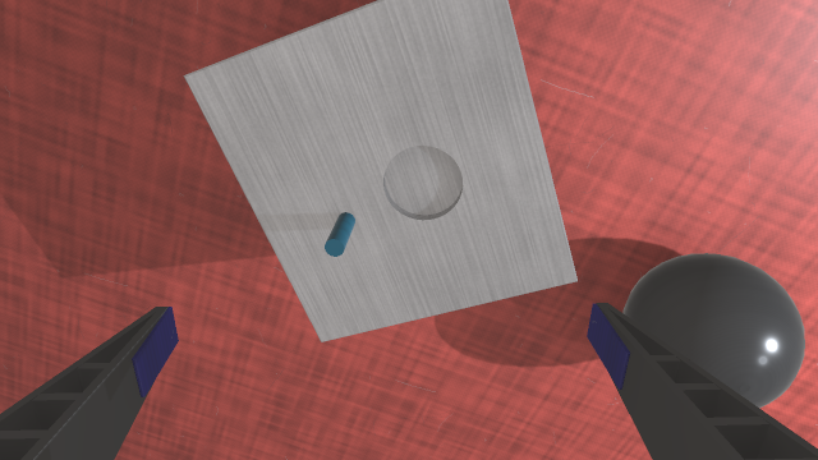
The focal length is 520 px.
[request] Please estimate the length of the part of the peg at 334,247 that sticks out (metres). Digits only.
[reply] 0.018
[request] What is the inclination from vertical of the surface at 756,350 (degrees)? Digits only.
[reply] 66
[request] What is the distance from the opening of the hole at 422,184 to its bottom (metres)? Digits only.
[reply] 0.004
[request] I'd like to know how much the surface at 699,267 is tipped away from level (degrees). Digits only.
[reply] 90
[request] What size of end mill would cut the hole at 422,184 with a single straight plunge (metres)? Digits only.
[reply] 0.024
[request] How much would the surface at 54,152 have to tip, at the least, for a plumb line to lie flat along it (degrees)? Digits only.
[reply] 90
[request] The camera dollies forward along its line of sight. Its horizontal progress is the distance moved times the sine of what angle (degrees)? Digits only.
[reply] 27
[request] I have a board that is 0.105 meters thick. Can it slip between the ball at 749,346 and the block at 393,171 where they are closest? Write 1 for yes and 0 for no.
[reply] 0
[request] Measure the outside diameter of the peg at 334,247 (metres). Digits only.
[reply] 0.006
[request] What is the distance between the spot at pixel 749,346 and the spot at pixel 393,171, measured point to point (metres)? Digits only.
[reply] 0.143
